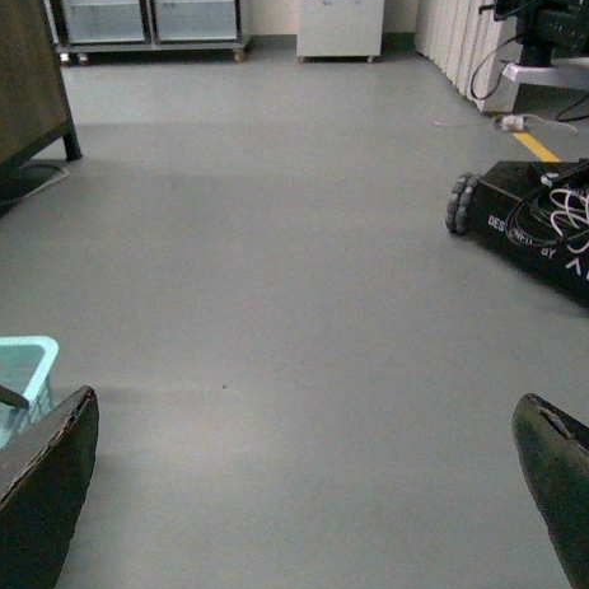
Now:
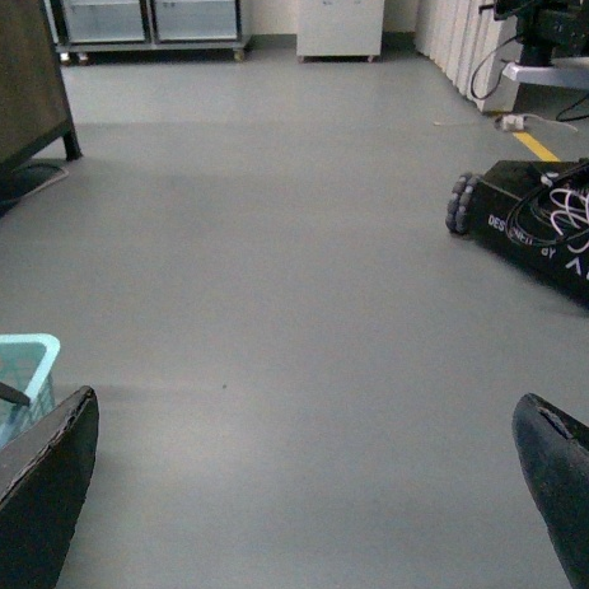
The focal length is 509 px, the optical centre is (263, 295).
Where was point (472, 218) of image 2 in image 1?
[472, 218]
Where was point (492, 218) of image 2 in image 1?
[492, 218]
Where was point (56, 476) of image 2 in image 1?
on the gripper
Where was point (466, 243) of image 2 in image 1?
[465, 244]
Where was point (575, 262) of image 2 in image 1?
[575, 263]
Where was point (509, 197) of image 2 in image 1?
[509, 198]
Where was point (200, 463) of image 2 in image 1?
[200, 464]
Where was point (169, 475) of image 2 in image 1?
[169, 475]
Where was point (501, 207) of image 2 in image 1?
[501, 208]
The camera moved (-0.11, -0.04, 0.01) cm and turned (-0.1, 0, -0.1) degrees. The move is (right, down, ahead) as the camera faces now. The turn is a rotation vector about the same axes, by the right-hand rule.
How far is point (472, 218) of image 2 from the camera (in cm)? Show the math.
Match in image 1: (472, 218)
Lens distortion: small
With the camera's turn undone = (472, 218) rotated by (0.1, 0, 0.1) degrees = (472, 217)
Shift in y = 217 − 218 = -1 px, too small to triangulate
Depth by eye ≈ 119.6 cm
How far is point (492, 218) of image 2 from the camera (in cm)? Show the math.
Match in image 1: (492, 218)
Lens distortion: small
With the camera's turn undone = (492, 218) rotated by (0.1, 0, 0.1) degrees = (492, 217)
Shift in y = 217 − 218 = -1 px, too small to triangulate
Depth by eye ≈ 113.2 cm
